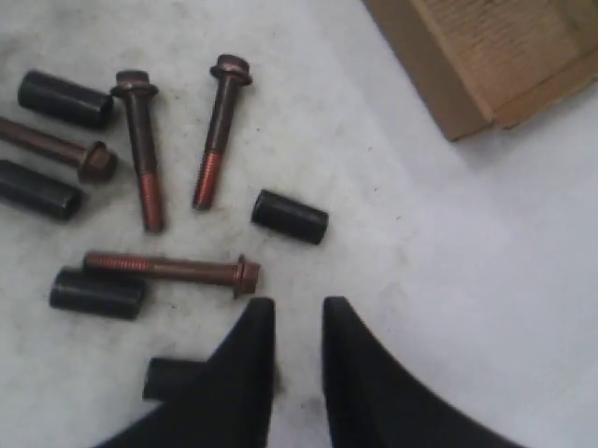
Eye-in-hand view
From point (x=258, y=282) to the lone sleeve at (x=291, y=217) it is 0.03 meters.
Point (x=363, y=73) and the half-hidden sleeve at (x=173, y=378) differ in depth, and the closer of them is the half-hidden sleeve at (x=173, y=378).
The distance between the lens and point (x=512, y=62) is 0.25 meters.
